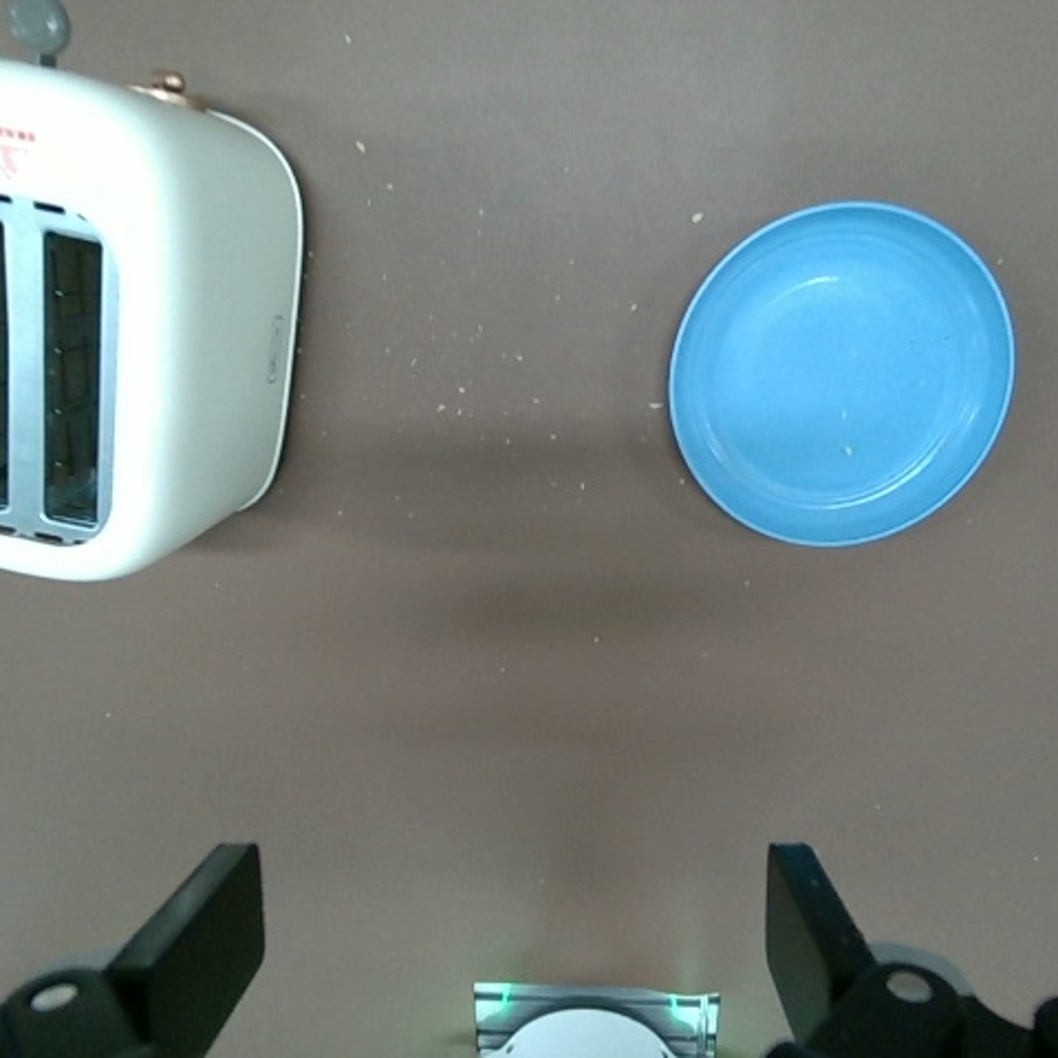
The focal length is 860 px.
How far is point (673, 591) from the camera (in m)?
0.566
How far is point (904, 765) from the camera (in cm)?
60.1
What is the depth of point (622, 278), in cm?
50.4
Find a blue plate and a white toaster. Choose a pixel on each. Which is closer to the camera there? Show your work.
Blue plate: at (845, 351), depth ≈ 50.7 cm
White toaster: at (91, 241), depth ≈ 37.7 cm
Comparison: 37.7 < 50.7
Answer: white toaster
